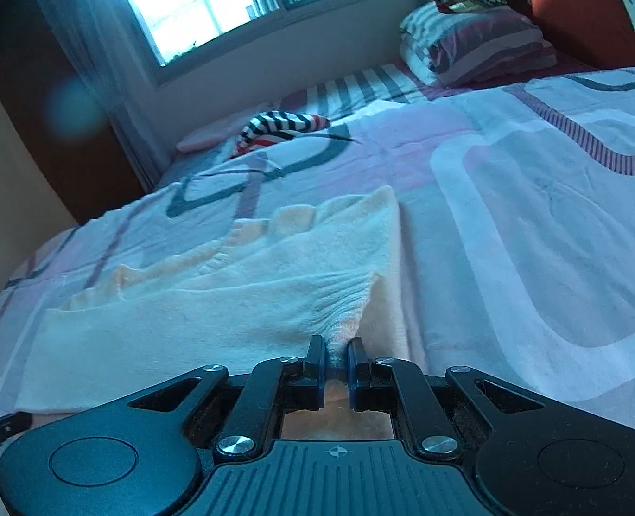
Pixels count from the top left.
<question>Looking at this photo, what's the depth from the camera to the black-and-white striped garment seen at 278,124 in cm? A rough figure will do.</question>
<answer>Around 87cm.</answer>
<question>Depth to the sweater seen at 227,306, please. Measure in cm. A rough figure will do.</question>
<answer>The depth is 23cm.</answer>
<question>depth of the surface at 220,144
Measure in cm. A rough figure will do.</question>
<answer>Roughly 156cm.</answer>
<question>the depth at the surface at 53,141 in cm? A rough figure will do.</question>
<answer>That's 183cm.</answer>
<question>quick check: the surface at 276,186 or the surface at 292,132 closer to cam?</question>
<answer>That would be the surface at 276,186.</answer>
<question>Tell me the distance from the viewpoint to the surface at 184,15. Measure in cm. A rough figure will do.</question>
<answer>Close to 160cm.</answer>
